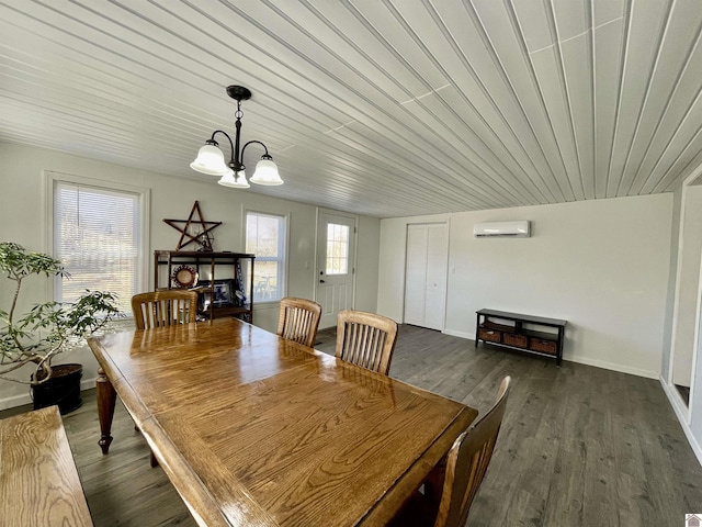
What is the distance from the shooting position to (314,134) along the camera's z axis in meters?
2.02

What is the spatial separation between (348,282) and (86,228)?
12.3 ft

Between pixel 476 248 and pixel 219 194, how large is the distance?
12.9 feet

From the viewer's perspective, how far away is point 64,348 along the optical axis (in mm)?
2318

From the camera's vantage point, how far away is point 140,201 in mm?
3014

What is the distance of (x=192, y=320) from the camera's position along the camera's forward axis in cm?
233

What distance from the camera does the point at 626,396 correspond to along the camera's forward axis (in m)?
2.93

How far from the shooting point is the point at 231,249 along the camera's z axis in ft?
12.3

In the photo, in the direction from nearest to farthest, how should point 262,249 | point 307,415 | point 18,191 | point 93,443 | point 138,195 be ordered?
point 307,415 → point 93,443 → point 18,191 → point 138,195 → point 262,249

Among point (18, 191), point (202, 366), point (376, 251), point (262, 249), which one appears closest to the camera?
point (202, 366)

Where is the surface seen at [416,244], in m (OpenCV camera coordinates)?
(1.27, -0.37, 5.65)

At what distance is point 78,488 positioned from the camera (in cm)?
105

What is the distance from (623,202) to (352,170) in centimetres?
347

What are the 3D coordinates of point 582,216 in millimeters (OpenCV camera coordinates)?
(3094, -622, 3861)

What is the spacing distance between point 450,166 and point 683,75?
4.66 ft

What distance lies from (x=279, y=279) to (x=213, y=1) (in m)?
3.65

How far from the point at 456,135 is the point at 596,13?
3.17 feet

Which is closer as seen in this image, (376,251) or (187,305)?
(187,305)

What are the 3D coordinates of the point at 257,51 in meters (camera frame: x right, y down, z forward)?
(-0.39, -0.89, 1.21)

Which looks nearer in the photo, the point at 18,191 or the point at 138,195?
the point at 18,191

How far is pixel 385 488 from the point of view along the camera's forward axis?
720 mm

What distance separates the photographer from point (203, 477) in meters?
0.73
